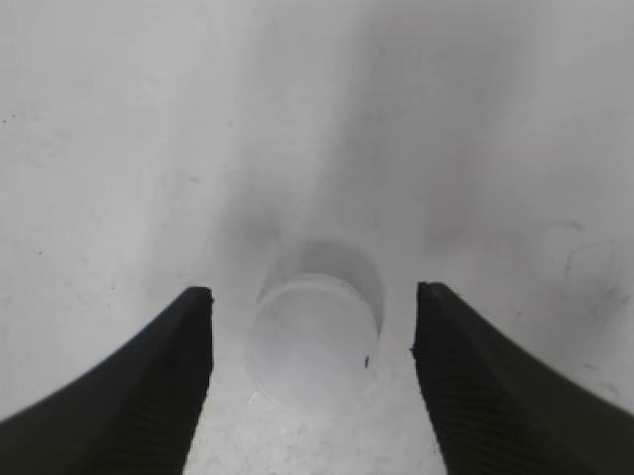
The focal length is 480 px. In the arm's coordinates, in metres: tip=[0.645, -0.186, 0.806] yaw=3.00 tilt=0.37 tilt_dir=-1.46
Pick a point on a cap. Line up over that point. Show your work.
Cap: at (315, 336)
Going straight down, the gripper lands at: (319, 304)
Error right in the image ≈ -0.001 m
Error up in the image ≈ -0.009 m
Image right, in the arm's axes = (cos(yaw), sin(yaw)) = (cos(3.00), sin(3.00)) = (-0.990, 0.141)
Image up, in the arm's axes = (-sin(yaw), cos(yaw)) = (-0.141, -0.990)
Move = error right × image right + error up × image up = -0.001 × (-0.990, 0.141) + (-0.009) × (-0.141, -0.990) = (0.002, 0.009) m
New position = tip + move = (0.645, -0.186) + (0.002, 0.009) = (0.647, -0.177) m
Distance to move = √(0.002² + 0.009²) = 0.009 m
Lined up to begin with (within 0.02 m)? 0.009 < 0.02, so yes
